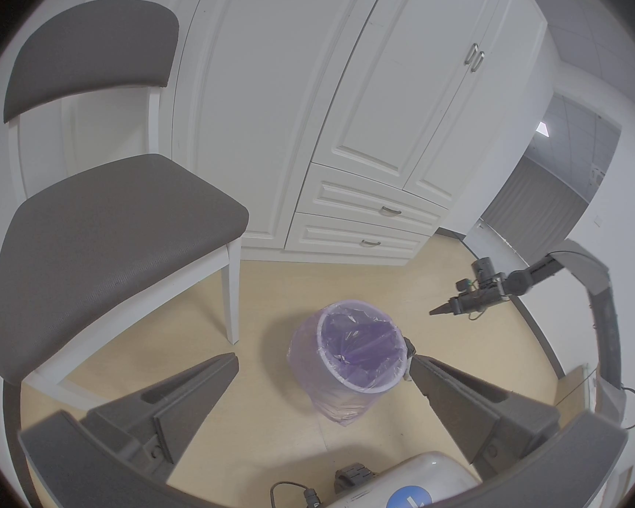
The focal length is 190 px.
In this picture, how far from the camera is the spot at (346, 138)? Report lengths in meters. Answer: 0.530 meters
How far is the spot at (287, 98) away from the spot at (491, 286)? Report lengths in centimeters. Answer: 70.7 centimeters
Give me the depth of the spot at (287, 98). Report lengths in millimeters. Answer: 414 millimeters
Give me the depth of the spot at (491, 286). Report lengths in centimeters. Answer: 37.1 centimeters
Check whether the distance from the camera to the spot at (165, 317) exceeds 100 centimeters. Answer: No
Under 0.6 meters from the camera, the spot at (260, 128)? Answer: Yes
